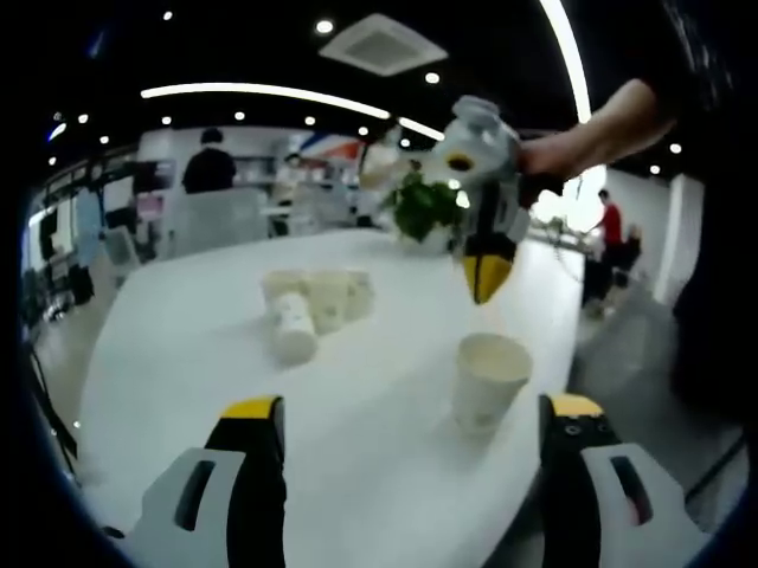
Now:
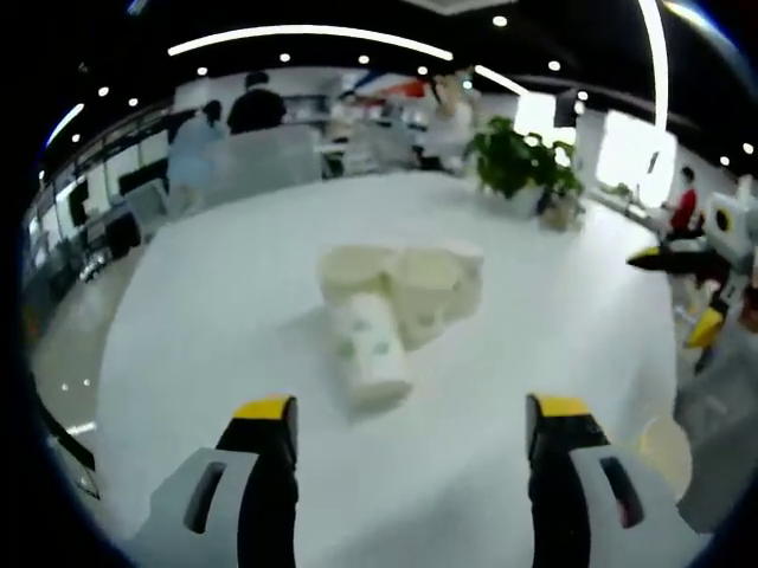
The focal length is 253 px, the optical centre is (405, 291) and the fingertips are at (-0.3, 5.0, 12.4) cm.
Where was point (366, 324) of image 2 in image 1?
[289, 307]
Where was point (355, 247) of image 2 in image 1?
[287, 270]
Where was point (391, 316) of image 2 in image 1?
[307, 308]
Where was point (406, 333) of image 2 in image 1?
[317, 320]
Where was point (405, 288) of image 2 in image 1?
[314, 286]
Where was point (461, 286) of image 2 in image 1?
[355, 292]
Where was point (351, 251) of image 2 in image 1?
[284, 272]
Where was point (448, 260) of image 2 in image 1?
[344, 274]
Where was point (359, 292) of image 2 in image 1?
[286, 293]
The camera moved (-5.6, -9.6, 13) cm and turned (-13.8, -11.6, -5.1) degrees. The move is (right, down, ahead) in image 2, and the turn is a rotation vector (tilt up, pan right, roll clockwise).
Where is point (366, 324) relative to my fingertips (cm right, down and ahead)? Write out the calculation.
Same point in image 1: (289, 307)
Lens distortion: small
Without the rotation = (289, 307) rotated by (13.8, 11.6, 5.1) degrees = (347, 239)
Disparity in y = 239 - 324 = -85 px
Pixels from centre = 239 - 291 = -52 px
Depth = (focal length · move down - pixels from centre · move ahead) / disparity = (253 · (-9.6) - (-52) · 13) / (-85) = (-2428.8 - (-676)) / (-85) = -1752.8 / (-85) = 20.6 cm
Right of the camera = (x - centre x) · depth / focal length = (366 - 405) · 20.6 / 253 = -3.2 cm
Down from the camera = (y - centre y) · depth / focal length = (324 - 291) · 20.6 / 253 = 2.7 cm
Offset = (right, down, depth) - fingertips = (-3.2, 2.7, 20.6) - (-0.3, 5.0, 12.4) = (-2.9, -2.3, 8.2) cm
Between the fingers? no
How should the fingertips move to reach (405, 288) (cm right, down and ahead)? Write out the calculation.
Same point in image 1: (314, 286)
Lens distortion: small
Without the rotation = (314, 286) rotated by (13.8, 11.6, 5.1) degrees = (370, 219)
Disparity in y = 219 - 288 = -69 px
Pixels from centre = 219 - 291 = -72 px
Depth = (focal length · move down - pixels from centre · move ahead) / disparity = (253 · (-9.6) - (-72) · 13) / (-69) = (-2428.8 - (-936)) / (-69) = -1492.8 / (-69) = 21.6 cm
Right of the camera = (x - centre x) · depth / focal length = (405 - 405) · 21.6 / 253 = 0.0 cm
Down from the camera = (y - centre y) · depth / focal length = (288 - 291) · 21.6 / 253 = -0.3 cm
Offset = (right, down, depth) - fingertips = (0.0, -0.3, 21.6) - (-0.3, 5.0, 12.4) = (0.3, -5.3, 9.2) cm
Between the fingers? no
